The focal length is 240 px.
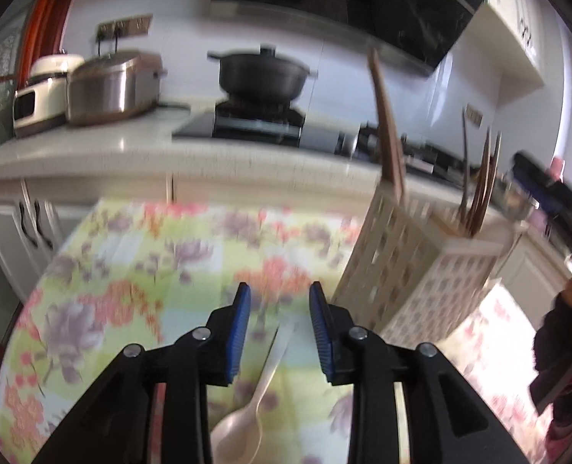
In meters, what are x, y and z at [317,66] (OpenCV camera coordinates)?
(0.125, -0.639, 0.742)

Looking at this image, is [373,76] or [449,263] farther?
[373,76]

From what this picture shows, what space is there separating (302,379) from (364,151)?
0.533 metres

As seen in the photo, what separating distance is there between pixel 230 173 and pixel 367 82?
0.828 m

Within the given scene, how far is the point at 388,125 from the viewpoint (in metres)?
0.145

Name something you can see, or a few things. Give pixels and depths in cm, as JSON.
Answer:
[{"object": "pale plastic spoon", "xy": [243, 423], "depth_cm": 12.7}, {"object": "cream lattice utensil holder", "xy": [415, 263], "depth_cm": 12.6}, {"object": "floral tablecloth", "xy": [128, 286], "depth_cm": 20.7}]

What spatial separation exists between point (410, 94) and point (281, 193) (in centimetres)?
93.9

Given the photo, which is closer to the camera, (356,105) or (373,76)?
(373,76)

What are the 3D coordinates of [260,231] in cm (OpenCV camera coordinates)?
(-3.7, -0.1, 34.5)

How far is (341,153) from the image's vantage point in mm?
473

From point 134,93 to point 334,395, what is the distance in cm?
71.3

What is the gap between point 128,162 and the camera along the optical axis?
0.948ft

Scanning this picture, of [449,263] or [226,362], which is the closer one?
[226,362]

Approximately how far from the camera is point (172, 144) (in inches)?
12.70

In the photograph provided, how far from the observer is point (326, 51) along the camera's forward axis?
0.707 metres

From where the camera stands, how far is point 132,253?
247 mm

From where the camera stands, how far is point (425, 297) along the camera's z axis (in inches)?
5.25

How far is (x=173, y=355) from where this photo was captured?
0.063m
